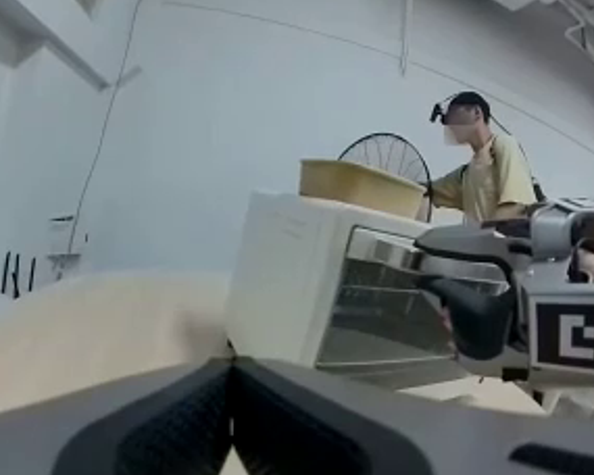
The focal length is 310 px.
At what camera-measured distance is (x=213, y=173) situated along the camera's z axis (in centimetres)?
168.9

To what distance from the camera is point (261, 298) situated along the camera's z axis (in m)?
0.419

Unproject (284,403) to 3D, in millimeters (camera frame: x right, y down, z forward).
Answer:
(-2, 47, 85)

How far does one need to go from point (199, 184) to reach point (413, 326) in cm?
149.8

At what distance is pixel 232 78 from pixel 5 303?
160.0 cm

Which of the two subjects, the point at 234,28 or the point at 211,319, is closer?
the point at 211,319

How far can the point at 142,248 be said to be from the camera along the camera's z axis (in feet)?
5.368

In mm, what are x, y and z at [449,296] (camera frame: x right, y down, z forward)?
(142, 55, 290)

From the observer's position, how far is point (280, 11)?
167.3 centimetres

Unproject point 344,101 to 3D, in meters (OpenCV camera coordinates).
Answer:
(0.315, -0.826, 1.847)

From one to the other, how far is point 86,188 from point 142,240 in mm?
440

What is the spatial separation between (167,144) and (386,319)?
1.588 m

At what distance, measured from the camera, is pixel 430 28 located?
1949mm

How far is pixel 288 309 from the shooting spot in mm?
357

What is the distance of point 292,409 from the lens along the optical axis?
82mm

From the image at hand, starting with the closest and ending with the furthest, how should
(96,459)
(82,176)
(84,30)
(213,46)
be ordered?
(96,459)
(84,30)
(82,176)
(213,46)

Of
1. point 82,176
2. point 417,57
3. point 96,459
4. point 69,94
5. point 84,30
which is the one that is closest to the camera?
point 96,459

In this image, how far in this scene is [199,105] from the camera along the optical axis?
161.8cm

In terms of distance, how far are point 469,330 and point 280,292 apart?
20.6cm

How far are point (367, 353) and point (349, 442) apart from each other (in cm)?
34.2

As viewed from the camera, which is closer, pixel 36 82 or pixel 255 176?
pixel 36 82

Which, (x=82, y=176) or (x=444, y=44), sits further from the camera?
(x=444, y=44)

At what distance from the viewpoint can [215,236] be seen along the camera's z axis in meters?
1.740
